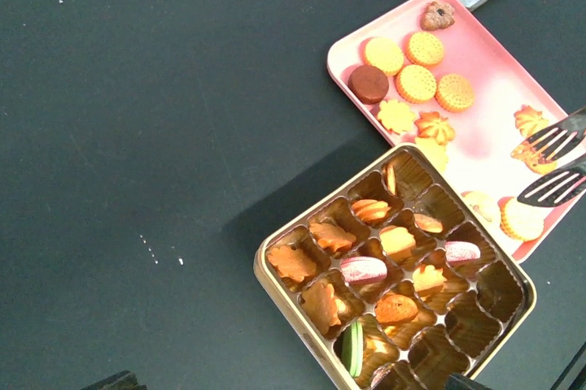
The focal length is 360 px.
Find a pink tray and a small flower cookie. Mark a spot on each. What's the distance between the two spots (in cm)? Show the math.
Pink tray: pixel (483, 170), depth: about 38.9 cm
Small flower cookie: pixel (395, 115), depth: about 37.3 cm
Difference in the image plane: about 11.7 cm
Depth difference = 38.9 - 37.3 = 1.6 cm
Distance = sqrt(difference in the image plane^2 + depth difference^2) = sqrt(11.7^2 + 1.6^2) = 11.8 cm
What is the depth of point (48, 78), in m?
0.33
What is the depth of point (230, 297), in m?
0.31
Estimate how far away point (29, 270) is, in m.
0.28
